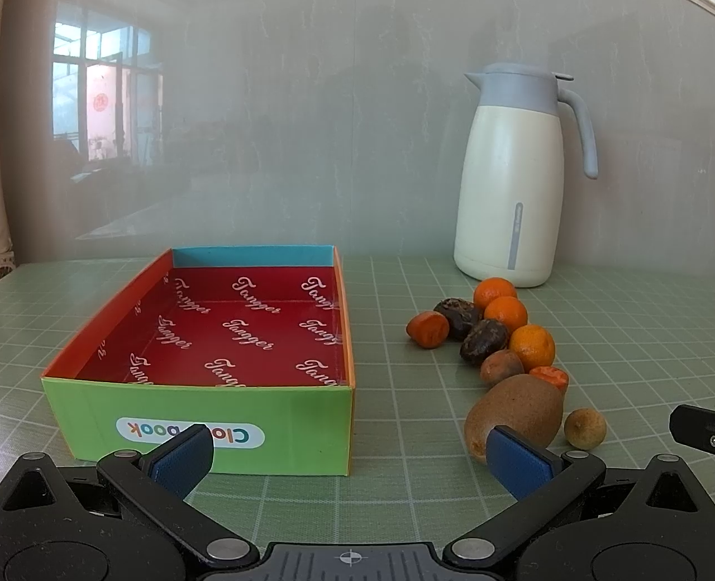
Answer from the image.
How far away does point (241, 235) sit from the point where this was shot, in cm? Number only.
58.5

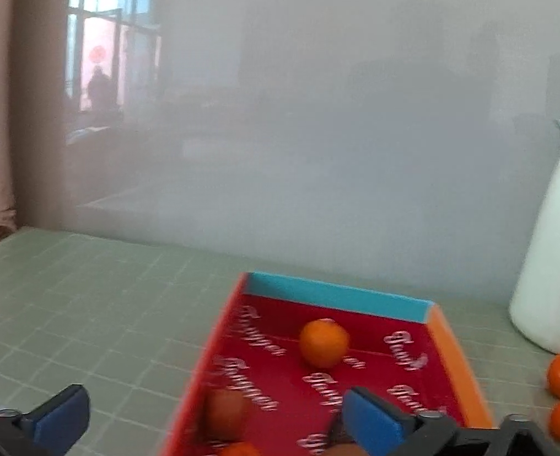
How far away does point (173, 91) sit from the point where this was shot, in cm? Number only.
51.3

